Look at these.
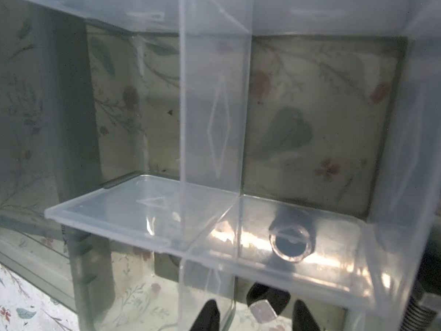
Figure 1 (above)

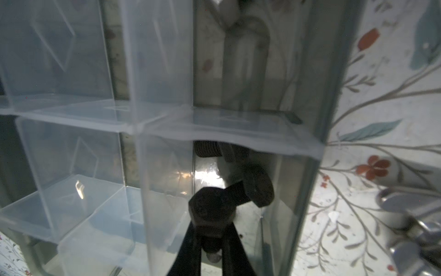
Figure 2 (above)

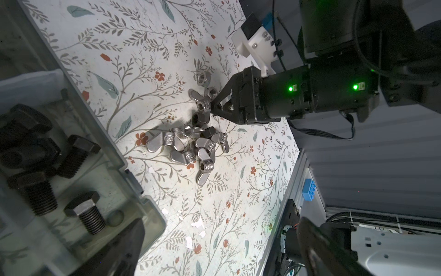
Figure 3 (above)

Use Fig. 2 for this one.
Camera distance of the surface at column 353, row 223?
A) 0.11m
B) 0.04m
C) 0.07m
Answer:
A)
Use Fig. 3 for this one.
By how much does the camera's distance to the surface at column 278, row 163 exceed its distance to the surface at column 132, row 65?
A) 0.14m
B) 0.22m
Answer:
B)
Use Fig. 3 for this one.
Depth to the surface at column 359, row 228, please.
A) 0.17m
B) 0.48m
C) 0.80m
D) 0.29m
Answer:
D)
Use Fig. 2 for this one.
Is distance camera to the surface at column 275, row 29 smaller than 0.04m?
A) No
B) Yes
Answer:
A)
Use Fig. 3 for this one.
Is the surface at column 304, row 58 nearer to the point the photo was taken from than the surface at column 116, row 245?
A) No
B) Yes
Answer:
A)
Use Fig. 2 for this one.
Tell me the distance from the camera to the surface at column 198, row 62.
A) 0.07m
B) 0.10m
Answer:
B)
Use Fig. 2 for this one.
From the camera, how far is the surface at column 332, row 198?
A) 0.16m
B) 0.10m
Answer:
B)
